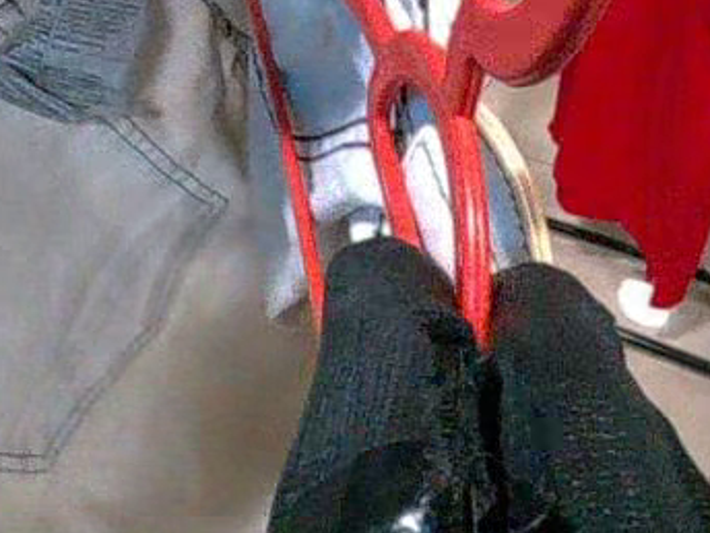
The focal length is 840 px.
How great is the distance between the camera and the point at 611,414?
0.212ft

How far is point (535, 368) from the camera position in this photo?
0.069 m

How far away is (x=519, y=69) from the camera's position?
0.243 ft

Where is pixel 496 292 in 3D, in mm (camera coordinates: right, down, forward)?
(15, 3, 86)

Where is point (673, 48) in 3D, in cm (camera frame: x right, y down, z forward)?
(28.3, -19.3, 71.4)

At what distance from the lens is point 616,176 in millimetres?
902

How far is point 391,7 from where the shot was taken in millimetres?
114

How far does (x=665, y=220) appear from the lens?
83.0 cm

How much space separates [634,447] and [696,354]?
1.012m

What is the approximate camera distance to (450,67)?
86 millimetres

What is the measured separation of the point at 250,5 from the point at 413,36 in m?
0.065

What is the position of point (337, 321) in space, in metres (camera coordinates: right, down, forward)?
(-0.002, 0.005, 0.079)

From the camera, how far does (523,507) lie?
0.201 ft

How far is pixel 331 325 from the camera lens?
7.9cm
